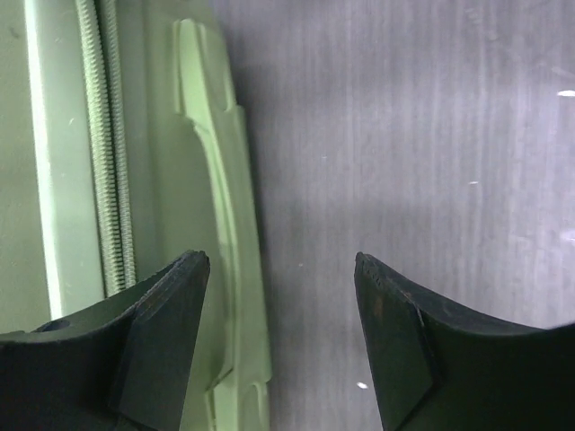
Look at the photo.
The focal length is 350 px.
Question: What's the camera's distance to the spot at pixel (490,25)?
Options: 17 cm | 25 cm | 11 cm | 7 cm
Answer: 17 cm

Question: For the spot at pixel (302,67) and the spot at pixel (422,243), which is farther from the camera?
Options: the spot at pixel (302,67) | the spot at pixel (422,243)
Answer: the spot at pixel (302,67)

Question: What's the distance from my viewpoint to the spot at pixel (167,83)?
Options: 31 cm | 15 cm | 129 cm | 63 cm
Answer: 15 cm

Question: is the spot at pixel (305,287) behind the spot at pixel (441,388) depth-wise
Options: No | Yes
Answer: Yes

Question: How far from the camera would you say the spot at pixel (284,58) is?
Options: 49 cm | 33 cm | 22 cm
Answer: 22 cm

